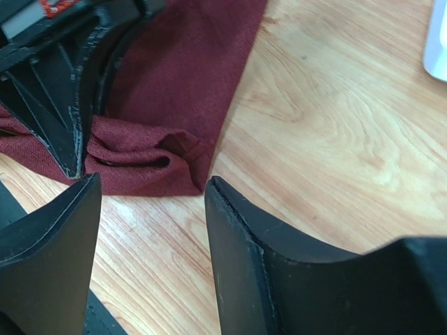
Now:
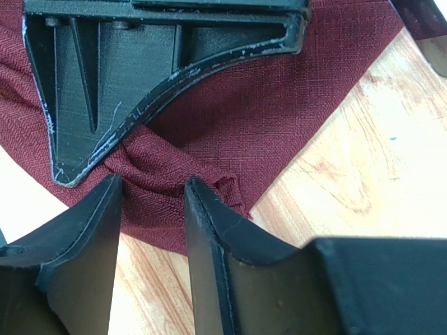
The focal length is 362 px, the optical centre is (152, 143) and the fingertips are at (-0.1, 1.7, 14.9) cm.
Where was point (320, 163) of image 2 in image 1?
[253, 95]
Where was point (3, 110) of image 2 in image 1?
[13, 144]
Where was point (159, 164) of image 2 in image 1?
[118, 138]
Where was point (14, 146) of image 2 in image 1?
[33, 165]
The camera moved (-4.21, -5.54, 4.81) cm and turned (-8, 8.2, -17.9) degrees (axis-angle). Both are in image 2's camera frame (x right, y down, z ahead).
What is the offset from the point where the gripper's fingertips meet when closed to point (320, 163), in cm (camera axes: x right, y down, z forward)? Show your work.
Match in image 1: (253, 95)
Lens distortion: small
Corrected for the turn = (253, 95) rotated by (8, -8.2, 17.9) degrees = (219, 71)
Parallax in x = 219 − 320 = -101 px
Pixels from centre = 219 − 152 = 67 px
Depth = (focal length × move right − pixels from centre × move ahead) / parallax = (362 × (-4.21) − 67 × 4.81) / (-101) = (-1524.02 − 322.27) / (-101) = -1846.29 / (-101) = 18.3 cm
Right of the camera = (x − centre x) × depth / focal length = (320 − 152) × 18.3 / 362 = 8.5 cm
Down from the camera = (y − centre y) × depth / focal length = (163 − 143) × 18.3 / 362 = 1.0 cm
Offset = (right, down, depth) − fingertips = (8.5, 1.0, 18.3) − (-0.1, 1.7, 14.9) = (8.6, -0.7, 3.4) cm
Between the fingers? no
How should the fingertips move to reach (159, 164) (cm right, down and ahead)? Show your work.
Match in image 1: (118, 138)
Lens distortion: small
Corrected for the turn = (118, 138) rotated by (8, -8.2, 17.9) degrees = (76, 68)
Parallax in y = 68 − 164 = -96 px
Pixels from centre = 68 − 143 = -75 px
Depth = (focal length × move down − pixels from centre × move ahead) / parallax = (362 × (-5.54) − (-75) × 4.81) / (-96) = (-2005.48 − (-360.75)) / (-96) = -1644.73 / (-96) = 17.1 cm
Right of the camera = (x − centre x) × depth / focal length = (159 − 152) × 17.1 / 362 = 0.3 cm
Down from the camera = (y − centre y) × depth / focal length = (164 − 143) × 17.1 / 362 = 1.0 cm
Offset = (right, down, depth) − fingertips = (0.3, 1.0, 17.1) − (-0.1, 1.7, 14.9) = (0.4, -0.7, 2.2) cm
Between the fingers? no
